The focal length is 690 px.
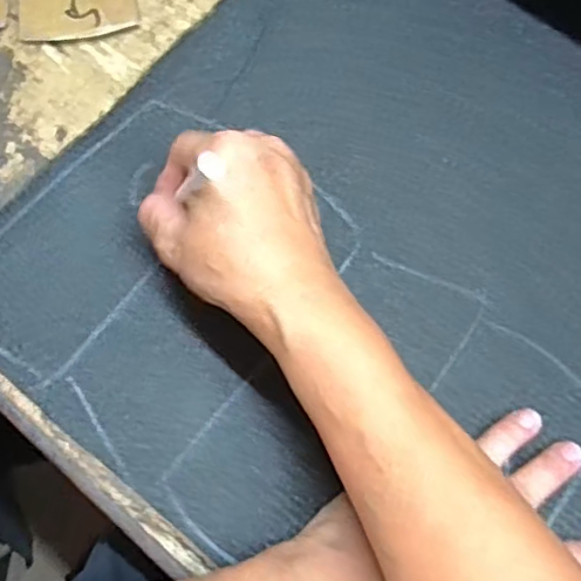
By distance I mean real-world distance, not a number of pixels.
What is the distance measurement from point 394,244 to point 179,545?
0.619ft

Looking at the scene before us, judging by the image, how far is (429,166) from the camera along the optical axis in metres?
0.398

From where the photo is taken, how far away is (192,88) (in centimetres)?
39.2

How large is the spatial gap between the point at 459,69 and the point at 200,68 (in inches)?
6.02

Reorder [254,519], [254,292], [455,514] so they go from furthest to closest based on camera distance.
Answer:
[254,519], [254,292], [455,514]

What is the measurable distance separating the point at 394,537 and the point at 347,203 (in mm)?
187

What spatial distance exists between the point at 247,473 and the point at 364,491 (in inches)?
3.73

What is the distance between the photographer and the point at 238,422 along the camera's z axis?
0.346 m

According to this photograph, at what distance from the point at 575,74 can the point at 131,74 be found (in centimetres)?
26.0

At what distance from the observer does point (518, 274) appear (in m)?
0.384

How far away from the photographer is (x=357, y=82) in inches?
16.10

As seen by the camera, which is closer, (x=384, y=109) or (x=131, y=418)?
(x=131, y=418)

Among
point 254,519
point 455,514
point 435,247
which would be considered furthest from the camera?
point 435,247

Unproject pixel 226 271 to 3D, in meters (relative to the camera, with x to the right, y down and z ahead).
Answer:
(-0.026, -0.008, 0.282)

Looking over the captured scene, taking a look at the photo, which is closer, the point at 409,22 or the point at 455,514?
the point at 455,514

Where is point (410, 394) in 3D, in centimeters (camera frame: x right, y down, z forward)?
(4.4, 3.8, 26.8)

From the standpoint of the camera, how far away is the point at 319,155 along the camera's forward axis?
0.389 metres

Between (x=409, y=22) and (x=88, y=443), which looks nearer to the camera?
(x=88, y=443)

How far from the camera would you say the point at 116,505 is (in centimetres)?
33.4

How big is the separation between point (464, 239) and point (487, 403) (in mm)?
87

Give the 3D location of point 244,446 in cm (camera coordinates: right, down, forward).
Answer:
(-2.3, 7.6, 34.3)

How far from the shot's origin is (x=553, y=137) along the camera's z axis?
16.01 inches

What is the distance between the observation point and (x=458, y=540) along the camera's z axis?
0.791 ft
